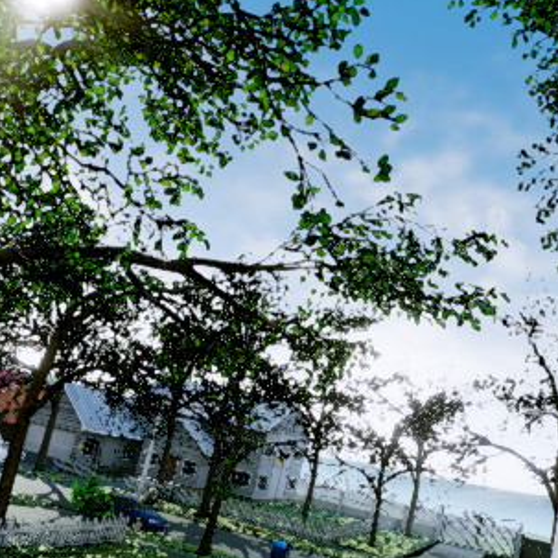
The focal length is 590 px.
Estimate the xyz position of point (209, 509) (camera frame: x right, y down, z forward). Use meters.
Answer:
(-4.31, 14.79, 36.24)

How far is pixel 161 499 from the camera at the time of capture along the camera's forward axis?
1582 inches

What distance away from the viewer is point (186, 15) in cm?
882

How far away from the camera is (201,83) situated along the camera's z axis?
9.16m

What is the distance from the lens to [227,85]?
364 inches

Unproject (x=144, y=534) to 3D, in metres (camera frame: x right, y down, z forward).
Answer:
(-6.21, 12.16, 26.97)

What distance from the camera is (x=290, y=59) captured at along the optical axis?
5.73 meters

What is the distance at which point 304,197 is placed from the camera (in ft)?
17.4

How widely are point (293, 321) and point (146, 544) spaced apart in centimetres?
1969

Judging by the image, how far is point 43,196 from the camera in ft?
24.3

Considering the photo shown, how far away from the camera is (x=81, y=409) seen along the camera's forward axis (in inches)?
1920

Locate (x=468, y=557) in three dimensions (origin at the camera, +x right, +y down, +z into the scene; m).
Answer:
(15.51, 22.73, 43.65)

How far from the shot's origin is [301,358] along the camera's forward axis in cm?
3922
